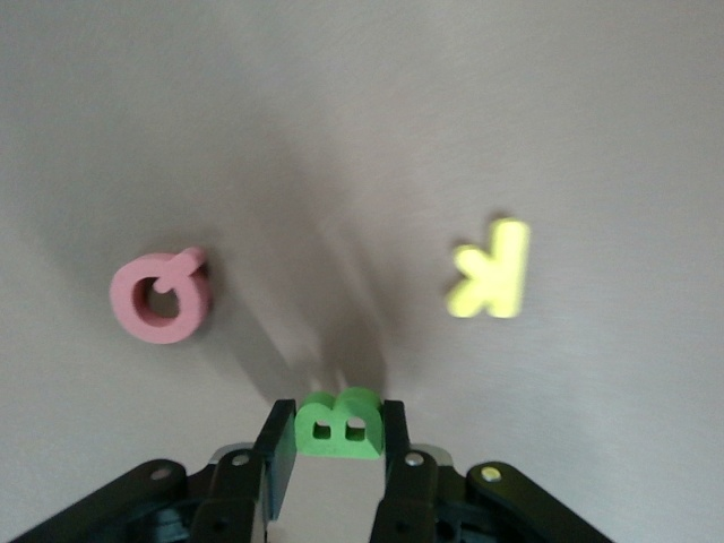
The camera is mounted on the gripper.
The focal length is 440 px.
**Question:** Tell me how far into the scene the pink round letter sits, measured from the camera.
**Answer:** 0.161 metres

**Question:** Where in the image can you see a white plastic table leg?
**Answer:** I can't spot any white plastic table leg.

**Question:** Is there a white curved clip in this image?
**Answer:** nope

